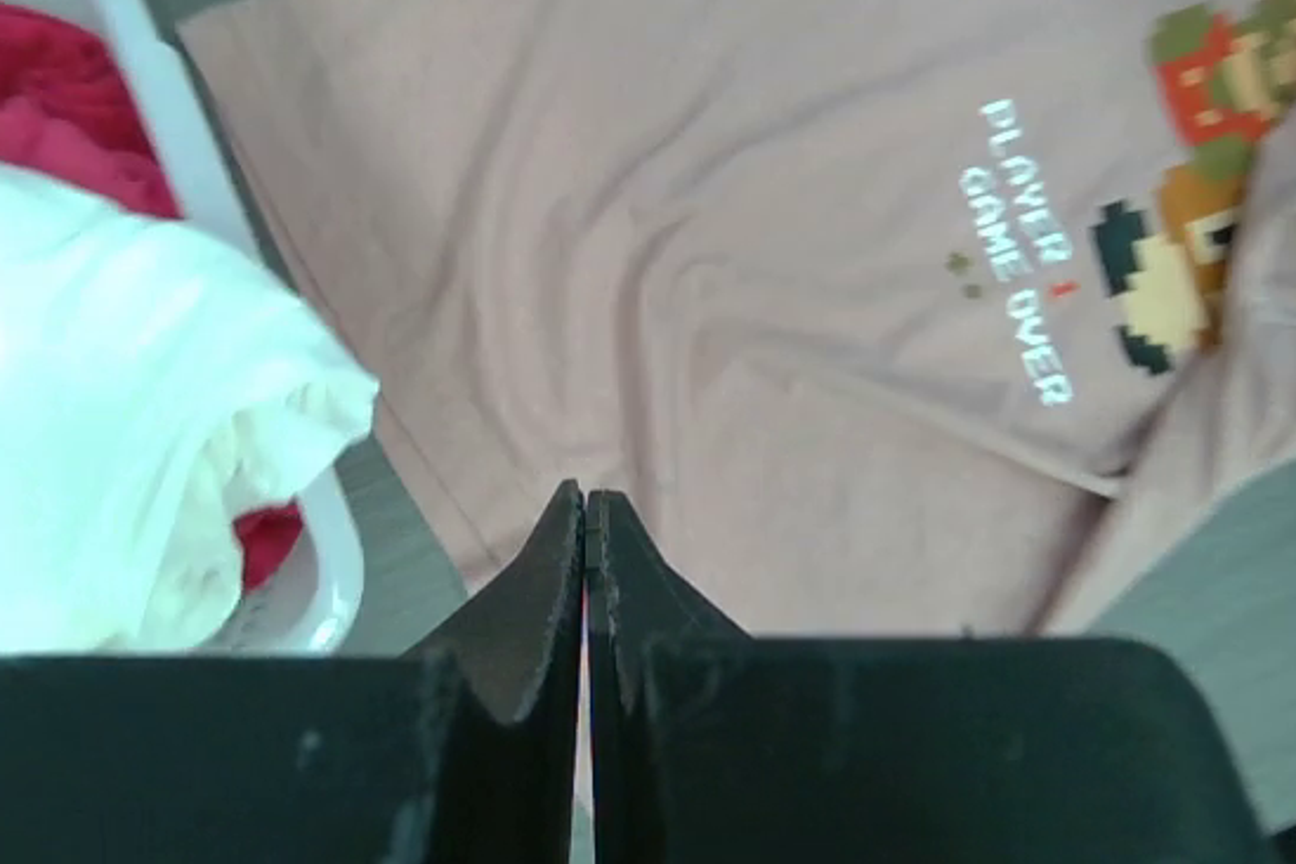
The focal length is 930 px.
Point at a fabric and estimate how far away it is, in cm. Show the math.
Location: (806, 223)
Edge pixels: (270, 223), (1278, 223)
Apparent span = 1278 - 270 = 1008 px
Real span ~ 44.0 cm
Depth = focal length * real span / apparent span = 930 * 44.0 / 1008 = 40.6 cm
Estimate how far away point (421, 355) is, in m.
0.395
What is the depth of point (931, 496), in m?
0.415
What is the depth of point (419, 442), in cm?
39.6
